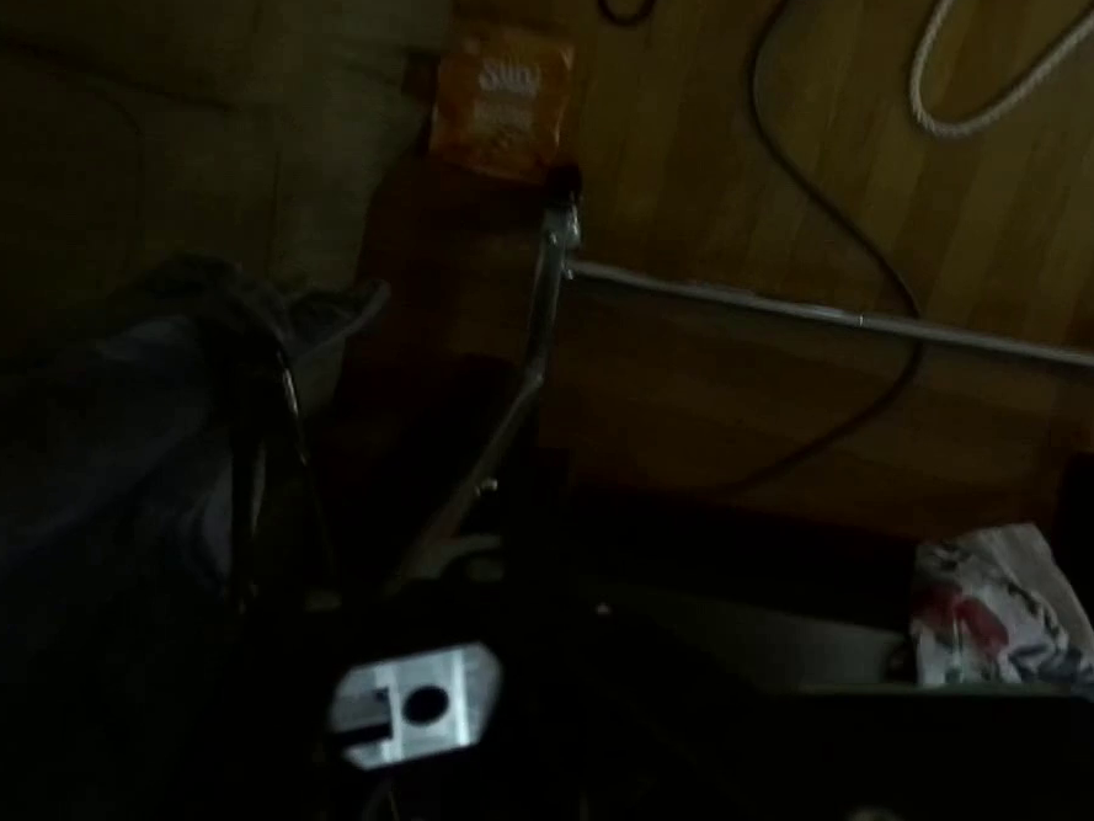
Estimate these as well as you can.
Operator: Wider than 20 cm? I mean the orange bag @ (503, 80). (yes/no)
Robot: no
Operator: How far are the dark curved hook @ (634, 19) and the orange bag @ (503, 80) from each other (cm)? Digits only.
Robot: 14.2
